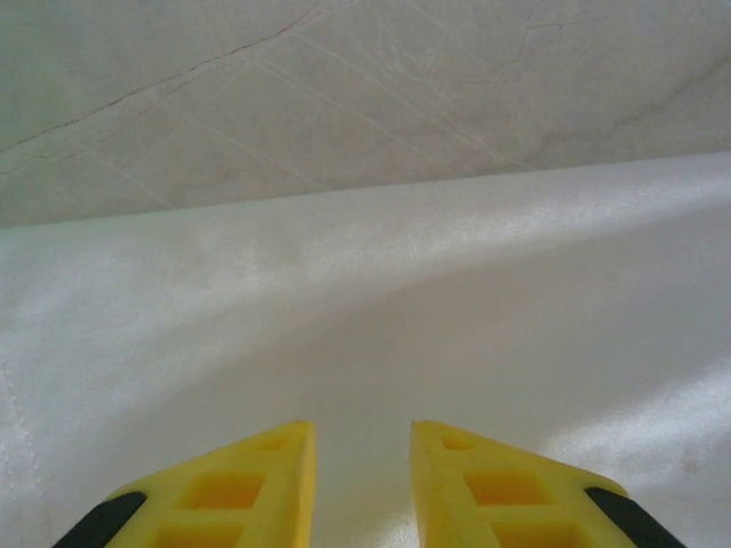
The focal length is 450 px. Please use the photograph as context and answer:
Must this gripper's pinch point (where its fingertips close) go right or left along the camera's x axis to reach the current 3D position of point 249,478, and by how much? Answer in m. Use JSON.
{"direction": "left", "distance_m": 0.018}

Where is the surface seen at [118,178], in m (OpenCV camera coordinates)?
(-0.064, -0.026, 0.118)

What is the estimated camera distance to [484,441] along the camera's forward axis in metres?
0.079

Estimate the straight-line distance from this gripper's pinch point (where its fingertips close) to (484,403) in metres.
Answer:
0.037

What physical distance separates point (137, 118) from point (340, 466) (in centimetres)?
10.6

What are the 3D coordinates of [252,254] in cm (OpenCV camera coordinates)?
(-2.7, -0.6, 11.6)

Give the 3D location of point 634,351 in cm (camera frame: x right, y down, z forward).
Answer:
(6.8, 1.9, 11.0)

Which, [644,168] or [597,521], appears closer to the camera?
[597,521]

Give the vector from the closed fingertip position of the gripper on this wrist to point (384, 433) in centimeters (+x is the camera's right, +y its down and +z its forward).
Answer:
(0.6, 0.5, 2.1)

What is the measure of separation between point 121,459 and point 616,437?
0.418 feet

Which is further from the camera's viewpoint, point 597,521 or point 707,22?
point 707,22

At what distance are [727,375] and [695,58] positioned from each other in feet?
0.257

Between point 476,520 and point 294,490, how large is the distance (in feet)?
0.092

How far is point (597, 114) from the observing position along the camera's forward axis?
11.1cm

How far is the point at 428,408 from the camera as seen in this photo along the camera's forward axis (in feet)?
0.371

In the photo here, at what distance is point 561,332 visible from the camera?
0.111 m

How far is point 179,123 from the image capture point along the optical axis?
117 mm

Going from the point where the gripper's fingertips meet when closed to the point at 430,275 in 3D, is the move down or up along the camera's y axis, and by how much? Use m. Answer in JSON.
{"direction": "up", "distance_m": 0.035}

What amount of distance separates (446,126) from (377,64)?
0.024m

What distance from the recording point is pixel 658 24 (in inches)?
4.33

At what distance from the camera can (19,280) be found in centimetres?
12.0

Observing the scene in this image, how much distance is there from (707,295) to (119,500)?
0.429 ft

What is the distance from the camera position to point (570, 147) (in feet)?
0.365

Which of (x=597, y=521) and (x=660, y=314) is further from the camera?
(x=660, y=314)

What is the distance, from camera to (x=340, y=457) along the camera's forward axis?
115 millimetres
